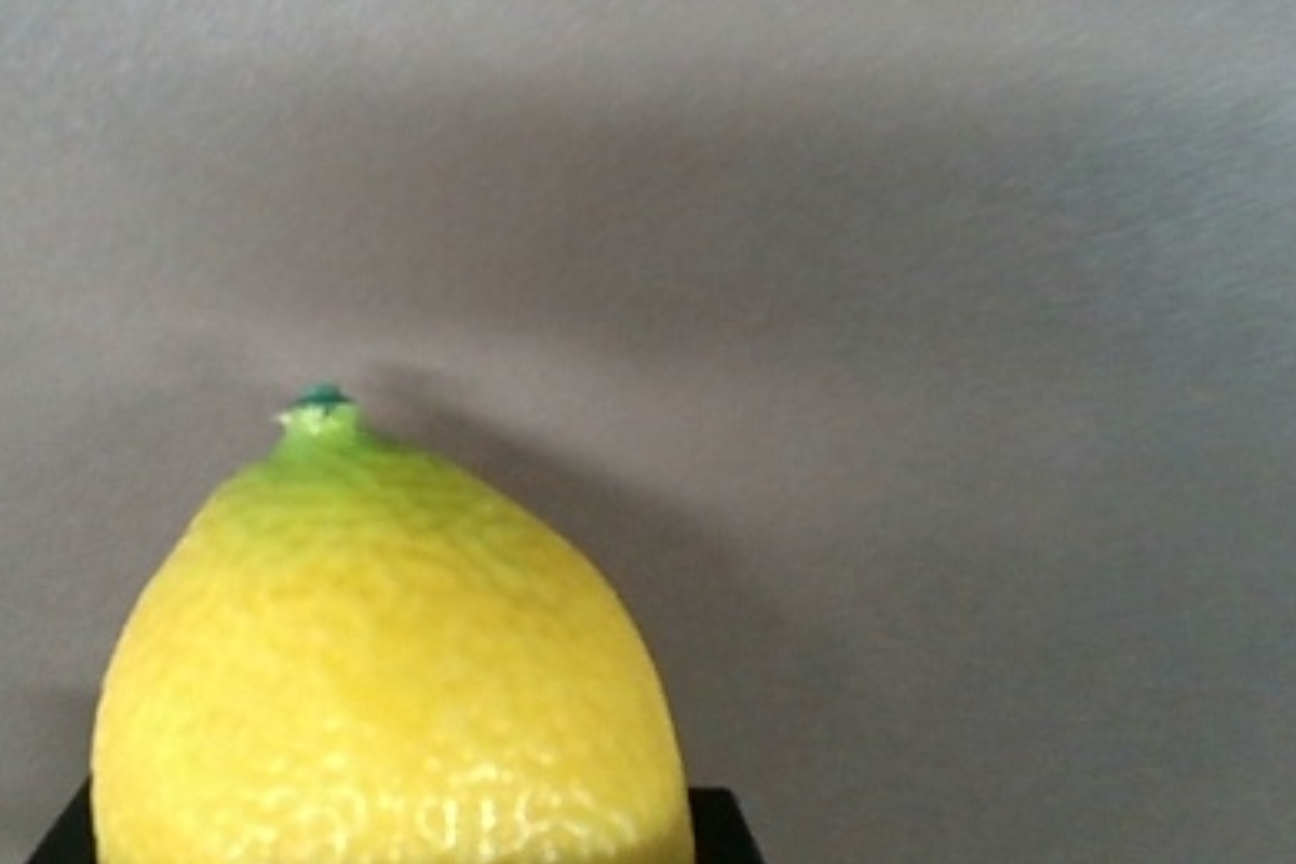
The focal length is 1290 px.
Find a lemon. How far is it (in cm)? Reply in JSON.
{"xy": [390, 799], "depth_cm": 11.5}
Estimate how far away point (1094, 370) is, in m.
0.161
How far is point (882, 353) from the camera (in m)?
0.161
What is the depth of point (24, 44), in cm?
15.4
